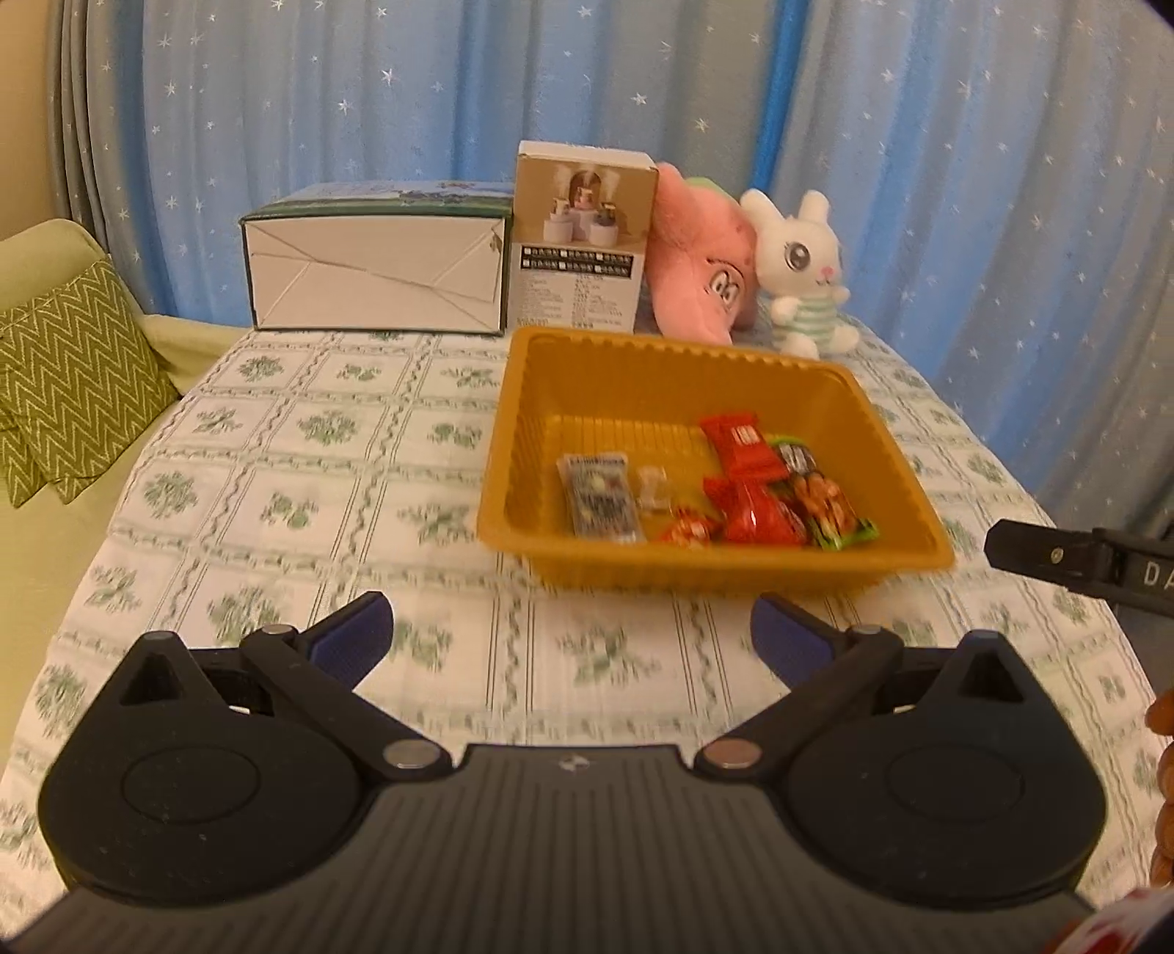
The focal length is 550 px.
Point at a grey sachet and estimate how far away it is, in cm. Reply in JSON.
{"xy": [596, 496], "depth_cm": 33.6}
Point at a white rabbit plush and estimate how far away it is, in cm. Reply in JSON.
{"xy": [799, 271], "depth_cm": 50.0}
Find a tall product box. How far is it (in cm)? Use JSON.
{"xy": [580, 238], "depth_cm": 50.1}
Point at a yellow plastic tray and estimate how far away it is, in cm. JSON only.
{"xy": [544, 542], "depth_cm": 25.0}
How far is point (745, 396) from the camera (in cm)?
42.0
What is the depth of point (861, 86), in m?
0.526
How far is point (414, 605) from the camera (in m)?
0.286
